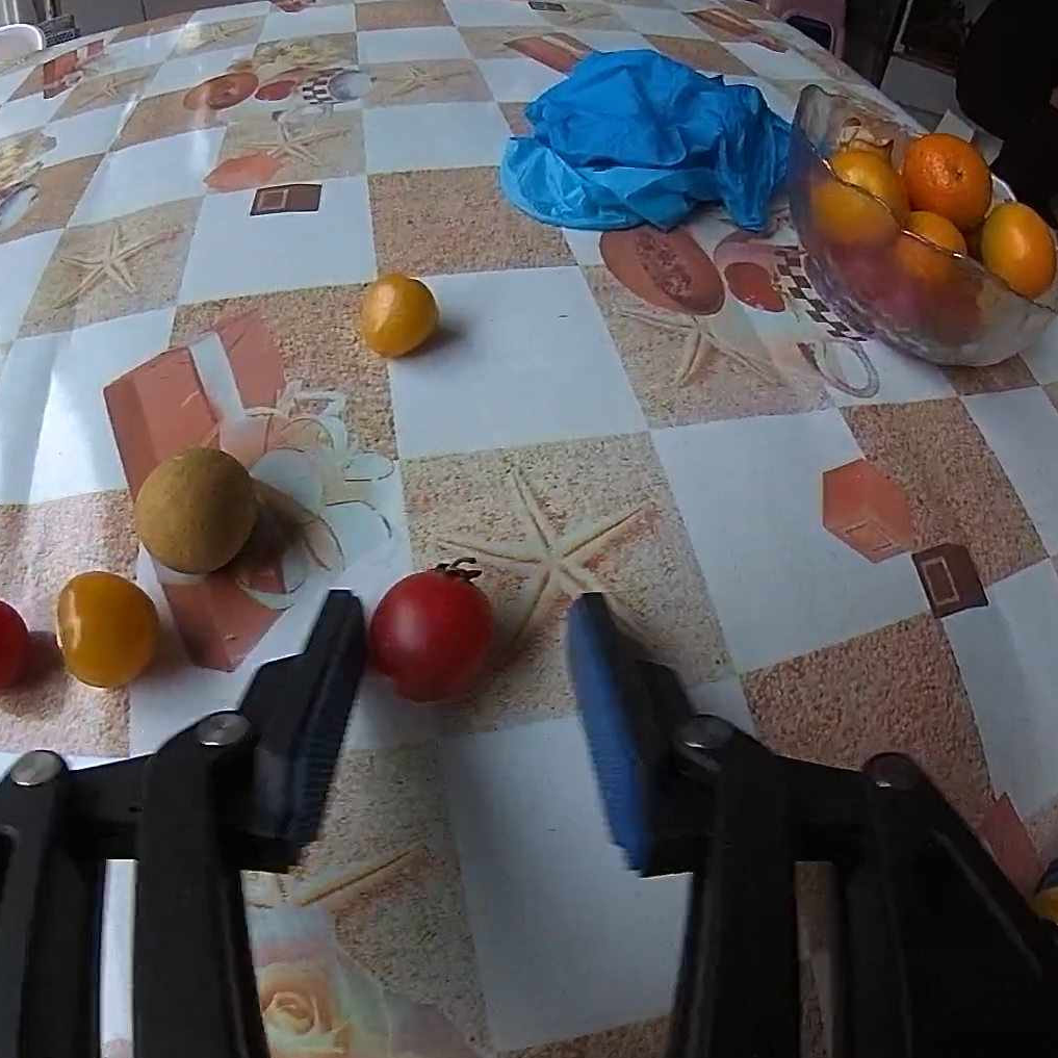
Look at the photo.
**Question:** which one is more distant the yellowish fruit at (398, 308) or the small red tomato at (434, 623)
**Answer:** It would be the yellowish fruit.

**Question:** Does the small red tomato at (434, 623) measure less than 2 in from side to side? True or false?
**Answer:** True.

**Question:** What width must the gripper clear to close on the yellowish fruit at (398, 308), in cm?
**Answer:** I'd say 2 cm.

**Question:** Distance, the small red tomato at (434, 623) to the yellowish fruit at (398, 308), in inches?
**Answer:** Around 3 in.

